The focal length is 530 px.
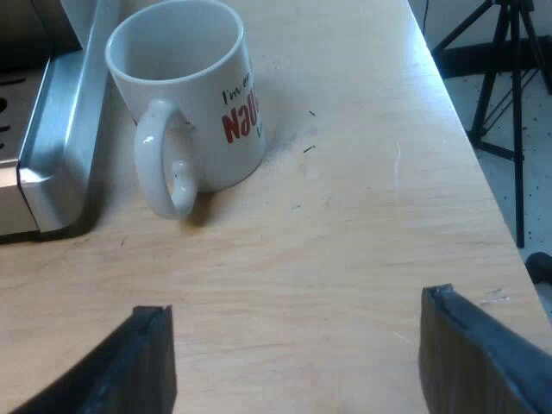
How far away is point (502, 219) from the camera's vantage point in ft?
1.06

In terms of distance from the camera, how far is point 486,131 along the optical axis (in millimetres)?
1394

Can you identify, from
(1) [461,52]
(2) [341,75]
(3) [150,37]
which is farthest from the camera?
(1) [461,52]

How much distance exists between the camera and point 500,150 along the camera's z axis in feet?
4.42

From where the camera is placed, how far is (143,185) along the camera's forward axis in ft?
0.94

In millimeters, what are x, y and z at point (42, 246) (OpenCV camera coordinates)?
(-156, 19, 345)

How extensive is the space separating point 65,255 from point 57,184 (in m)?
0.05

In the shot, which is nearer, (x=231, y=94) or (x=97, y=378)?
(x=97, y=378)

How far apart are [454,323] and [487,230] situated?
0.785 feet

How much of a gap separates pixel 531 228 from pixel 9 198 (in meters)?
1.21

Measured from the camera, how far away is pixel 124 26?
321 millimetres

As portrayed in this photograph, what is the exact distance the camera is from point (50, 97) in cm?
34.9

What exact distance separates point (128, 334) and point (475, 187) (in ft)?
0.94

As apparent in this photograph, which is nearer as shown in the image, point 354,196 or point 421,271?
point 421,271

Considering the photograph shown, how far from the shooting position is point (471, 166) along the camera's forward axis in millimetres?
349

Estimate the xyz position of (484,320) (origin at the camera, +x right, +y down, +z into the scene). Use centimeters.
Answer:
(3.6, 1.9, 9.6)

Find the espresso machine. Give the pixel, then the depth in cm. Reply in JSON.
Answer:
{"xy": [53, 147], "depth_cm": 32.4}

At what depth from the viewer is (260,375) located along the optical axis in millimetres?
278
